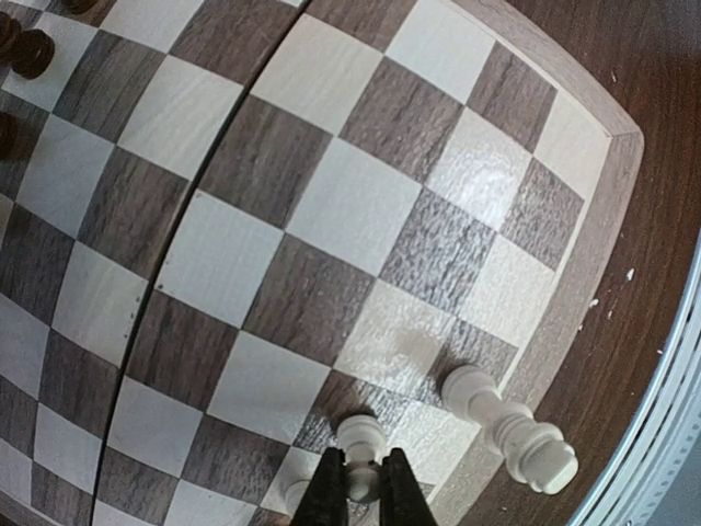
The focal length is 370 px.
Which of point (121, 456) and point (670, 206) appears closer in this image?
point (121, 456)

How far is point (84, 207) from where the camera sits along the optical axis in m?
0.09

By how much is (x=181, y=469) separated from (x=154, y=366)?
0.04 metres

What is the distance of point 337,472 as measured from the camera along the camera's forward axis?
0.260 feet

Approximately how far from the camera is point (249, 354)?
0.10 meters

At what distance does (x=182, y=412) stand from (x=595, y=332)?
186 mm

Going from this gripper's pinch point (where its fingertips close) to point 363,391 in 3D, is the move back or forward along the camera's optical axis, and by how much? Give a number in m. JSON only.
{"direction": "forward", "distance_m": 0.019}

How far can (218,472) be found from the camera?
4.16 inches

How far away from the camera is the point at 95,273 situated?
0.09 m

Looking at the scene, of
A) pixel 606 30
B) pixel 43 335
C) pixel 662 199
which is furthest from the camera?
pixel 662 199

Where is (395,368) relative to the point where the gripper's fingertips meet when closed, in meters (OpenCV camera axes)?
(0.010, -0.023, 0.020)

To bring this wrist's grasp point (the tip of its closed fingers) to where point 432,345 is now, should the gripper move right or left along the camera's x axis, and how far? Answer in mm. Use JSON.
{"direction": "right", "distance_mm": 22}

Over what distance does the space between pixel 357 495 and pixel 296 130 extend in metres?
0.10

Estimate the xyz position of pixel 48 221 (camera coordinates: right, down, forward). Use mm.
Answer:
(-95, -16, 85)

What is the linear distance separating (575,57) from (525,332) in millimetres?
136

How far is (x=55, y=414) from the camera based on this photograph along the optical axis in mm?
91

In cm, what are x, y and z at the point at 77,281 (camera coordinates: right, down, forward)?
(-8.5, 0.2, 8.9)

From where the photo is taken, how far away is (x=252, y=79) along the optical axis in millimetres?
92

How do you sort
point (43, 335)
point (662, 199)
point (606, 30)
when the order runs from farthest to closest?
point (662, 199), point (606, 30), point (43, 335)

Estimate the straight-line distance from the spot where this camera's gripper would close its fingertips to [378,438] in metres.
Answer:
0.01

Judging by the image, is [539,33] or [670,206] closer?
[539,33]

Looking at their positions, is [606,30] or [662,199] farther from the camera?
[662,199]

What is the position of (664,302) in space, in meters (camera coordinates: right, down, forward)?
(0.185, 0.018, 0.172)

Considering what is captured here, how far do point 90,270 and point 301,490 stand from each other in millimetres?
98

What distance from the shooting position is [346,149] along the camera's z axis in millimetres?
100

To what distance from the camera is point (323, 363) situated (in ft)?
0.35

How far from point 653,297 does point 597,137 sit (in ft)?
0.38
